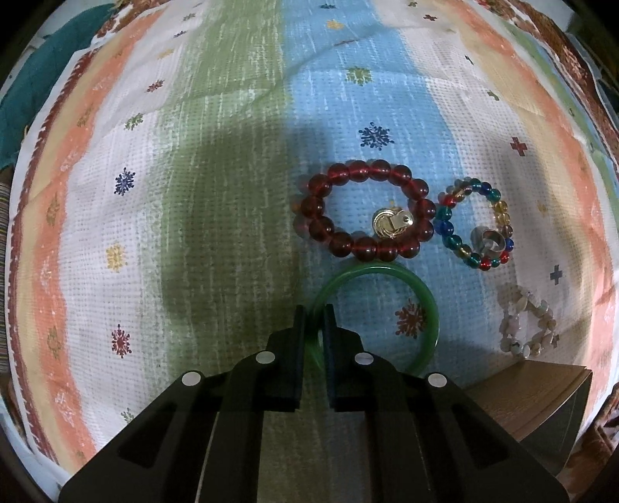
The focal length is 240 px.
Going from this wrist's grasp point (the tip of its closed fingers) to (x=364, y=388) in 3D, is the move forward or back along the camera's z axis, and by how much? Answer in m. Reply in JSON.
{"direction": "back", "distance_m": 0.064}

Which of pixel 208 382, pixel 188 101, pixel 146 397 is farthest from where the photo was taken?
pixel 188 101

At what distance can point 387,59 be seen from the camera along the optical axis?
0.480 ft

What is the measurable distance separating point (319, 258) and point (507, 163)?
168mm

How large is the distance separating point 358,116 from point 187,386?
17.3 centimetres

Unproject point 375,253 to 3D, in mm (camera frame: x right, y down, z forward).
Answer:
(33, -1, 125)

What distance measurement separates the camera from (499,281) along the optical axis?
122mm

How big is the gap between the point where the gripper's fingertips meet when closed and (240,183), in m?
0.088

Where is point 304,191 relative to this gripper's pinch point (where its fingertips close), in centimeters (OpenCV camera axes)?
(-0.5, -7.1, 0.1)

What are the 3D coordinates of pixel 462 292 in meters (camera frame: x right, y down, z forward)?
(0.090, 0.022, 0.123)

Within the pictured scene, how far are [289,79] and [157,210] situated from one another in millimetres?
133

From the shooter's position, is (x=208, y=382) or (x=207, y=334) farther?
(x=207, y=334)

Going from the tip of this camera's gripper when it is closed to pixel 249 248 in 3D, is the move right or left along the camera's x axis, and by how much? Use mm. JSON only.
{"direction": "left", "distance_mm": 34}

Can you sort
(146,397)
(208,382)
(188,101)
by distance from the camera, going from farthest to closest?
(188,101)
(146,397)
(208,382)

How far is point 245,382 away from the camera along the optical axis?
65 mm

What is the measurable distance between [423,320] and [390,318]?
0.068 feet

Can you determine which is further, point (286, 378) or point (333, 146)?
point (333, 146)

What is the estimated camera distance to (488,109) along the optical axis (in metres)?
0.139

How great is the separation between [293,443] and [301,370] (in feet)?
0.242

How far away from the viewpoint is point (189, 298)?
4.67 inches

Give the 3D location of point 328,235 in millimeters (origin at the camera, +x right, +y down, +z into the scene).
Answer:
(8, -11, 125)

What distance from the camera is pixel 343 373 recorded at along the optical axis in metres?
0.072

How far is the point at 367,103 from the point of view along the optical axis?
5.55 inches

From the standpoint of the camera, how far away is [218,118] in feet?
0.456

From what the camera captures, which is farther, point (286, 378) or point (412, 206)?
point (412, 206)

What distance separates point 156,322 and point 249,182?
10.1cm

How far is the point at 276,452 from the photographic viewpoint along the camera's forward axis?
0.102m
